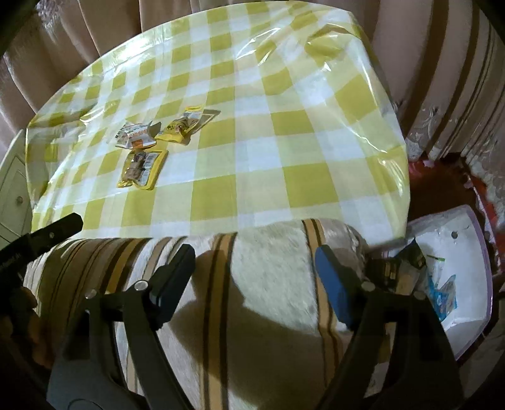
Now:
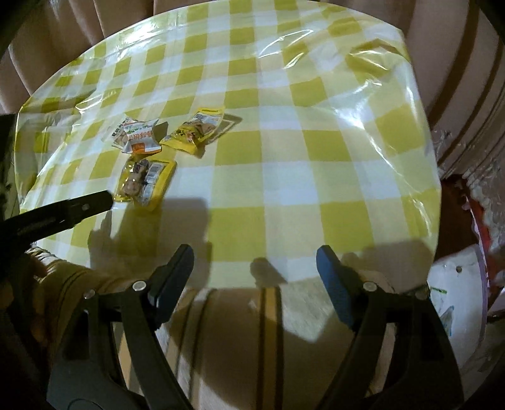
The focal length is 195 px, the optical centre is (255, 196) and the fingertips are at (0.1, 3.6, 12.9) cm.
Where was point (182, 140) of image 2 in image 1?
[172, 133]
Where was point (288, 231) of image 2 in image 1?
[256, 191]
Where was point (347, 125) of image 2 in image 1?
[310, 103]
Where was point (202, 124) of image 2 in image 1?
[187, 119]
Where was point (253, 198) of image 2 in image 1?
[228, 169]
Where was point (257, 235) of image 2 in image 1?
[230, 196]
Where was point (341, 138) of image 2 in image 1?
[305, 115]
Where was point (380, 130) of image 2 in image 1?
[339, 102]
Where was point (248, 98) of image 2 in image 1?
[226, 94]
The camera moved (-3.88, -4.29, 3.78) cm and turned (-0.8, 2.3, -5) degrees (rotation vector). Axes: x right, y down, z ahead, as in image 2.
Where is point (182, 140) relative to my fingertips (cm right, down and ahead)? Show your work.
Match in image 1: (172, 133)
Lens distortion: too large to triangulate
Estimated depth ≈ 22.9 cm
Right of the camera ≈ -9.3 cm
Down from the camera ≈ -7.1 cm
Offset = (right, down, depth) - fingertips = (-9.3, -7.1, 22.9) - (0.1, 3.6, 12.9) = (-9.4, -10.7, 10.0) cm
If I closed now, would that point be between the fingertips? no
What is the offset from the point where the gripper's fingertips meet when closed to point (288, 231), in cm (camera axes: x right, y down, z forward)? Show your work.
Match in image 1: (256, 191)
Lens distortion: small
Corrected for the turn = (256, 191) rotated by (0.8, -2.3, 5) degrees = (249, 188)
Parallax in y = 188 - 231 = -43 px
Pixels from centre = 188 - 196 = -8 px
Depth = (focal length * move down - pixels from centre * move ahead) / parallax = (195 * (-4.29) - (-8) * 3.78) / (-43) = (-836.55 - (-30.24)) / (-43) = -806.31 / (-43) = 18.8 cm
Right of the camera = (x - centre x) * depth / focal length = (288 - 255) * 18.8 / 195 = 3.2 cm
Down from the camera = (y - centre y) * depth / focal length = (231 - 196) * 18.8 / 195 = 3.4 cm
Offset = (right, down, depth) - fingertips = (3.2, 3.4, 18.8) - (0.1, 3.6, 12.9) = (3.1, -0.2, 5.9) cm
If I closed now, would that point be between the fingertips? no
